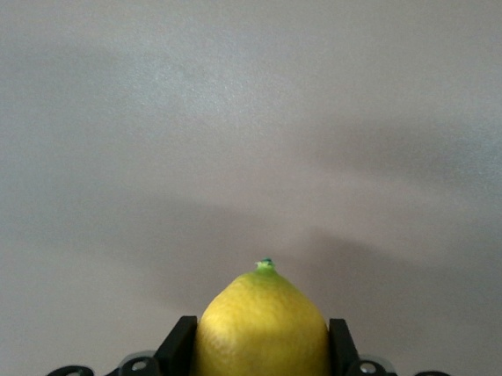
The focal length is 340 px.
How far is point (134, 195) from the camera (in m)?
0.246
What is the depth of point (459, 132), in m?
0.209
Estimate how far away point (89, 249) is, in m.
0.261
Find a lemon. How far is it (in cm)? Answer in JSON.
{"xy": [260, 364], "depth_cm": 12.5}
